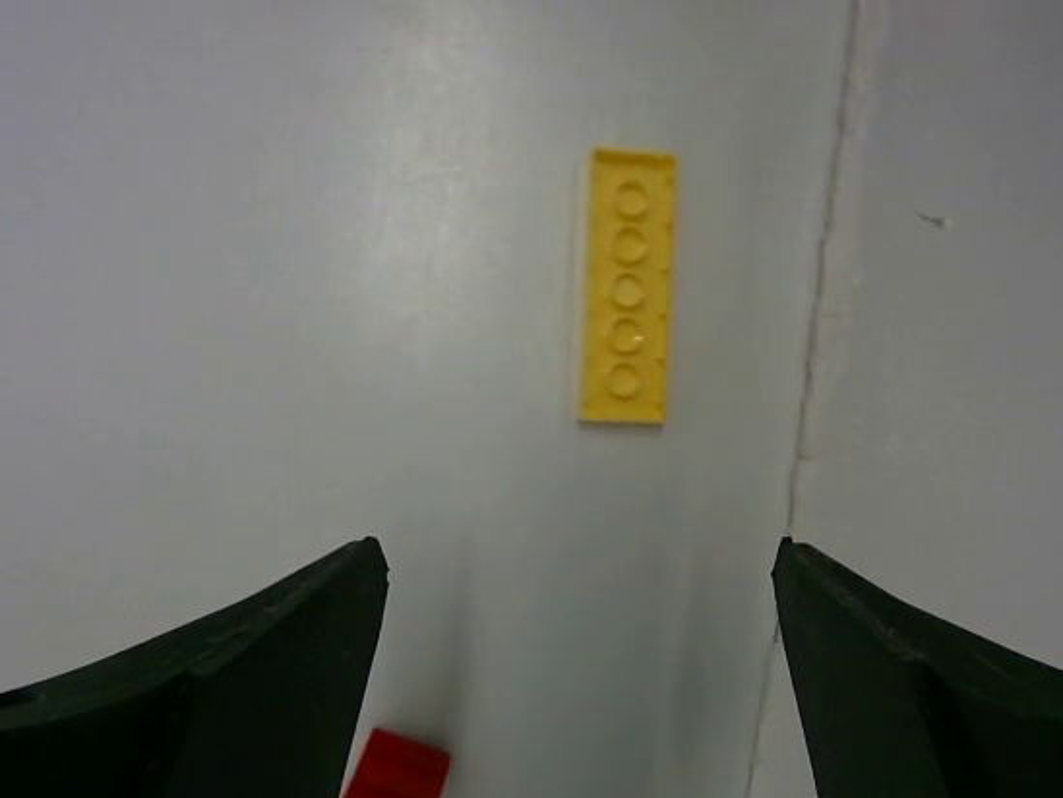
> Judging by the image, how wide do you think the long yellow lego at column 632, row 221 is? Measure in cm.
3.1cm
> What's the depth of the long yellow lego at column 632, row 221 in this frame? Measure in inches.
10.8in
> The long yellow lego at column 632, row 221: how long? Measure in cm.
9.7cm
